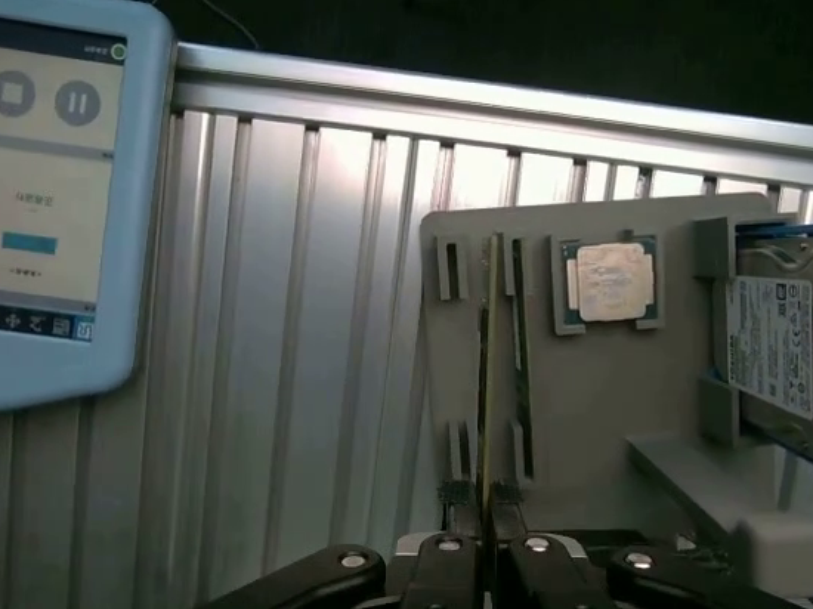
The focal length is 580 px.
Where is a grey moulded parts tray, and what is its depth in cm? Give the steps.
Pixel: (574, 388)
Edge pixels: (430, 379), (712, 364)
Size in pixels = sqrt((712 - 430)**2 + (379 - 364)**2) = 282 px
Real size ~ 16.9 cm
Depth = focal length * real size / size in pixels = 580 * 16.9 / 282 = 34.8 cm
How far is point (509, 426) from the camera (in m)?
0.34
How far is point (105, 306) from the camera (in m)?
0.31
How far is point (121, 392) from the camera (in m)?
0.35
